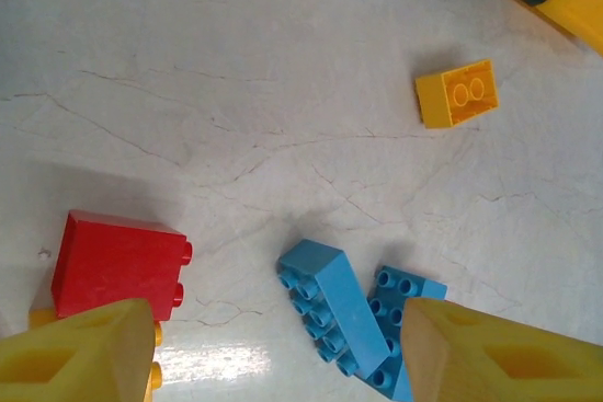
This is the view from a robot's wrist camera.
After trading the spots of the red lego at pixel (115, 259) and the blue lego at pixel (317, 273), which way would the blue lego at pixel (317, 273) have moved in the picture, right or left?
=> Left
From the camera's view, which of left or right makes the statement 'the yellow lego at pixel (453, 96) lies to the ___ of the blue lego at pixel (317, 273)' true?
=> Right
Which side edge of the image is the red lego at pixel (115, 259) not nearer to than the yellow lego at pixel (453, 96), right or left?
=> Right
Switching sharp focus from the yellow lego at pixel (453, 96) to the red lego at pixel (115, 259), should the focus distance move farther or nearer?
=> Nearer
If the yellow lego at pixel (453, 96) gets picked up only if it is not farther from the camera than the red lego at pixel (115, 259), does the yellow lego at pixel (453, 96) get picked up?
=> No
